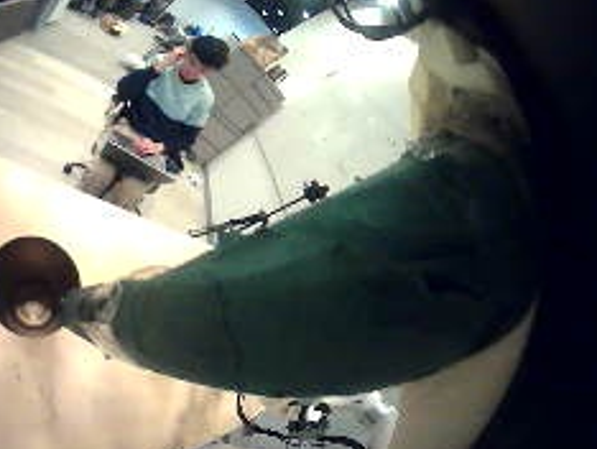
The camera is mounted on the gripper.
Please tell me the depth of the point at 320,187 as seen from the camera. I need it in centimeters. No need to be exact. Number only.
107
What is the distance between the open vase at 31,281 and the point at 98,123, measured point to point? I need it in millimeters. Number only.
1854
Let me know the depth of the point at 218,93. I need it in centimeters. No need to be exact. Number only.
166
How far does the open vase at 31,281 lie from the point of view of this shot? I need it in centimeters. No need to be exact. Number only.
9
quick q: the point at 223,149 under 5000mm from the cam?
Yes
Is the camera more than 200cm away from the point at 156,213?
No
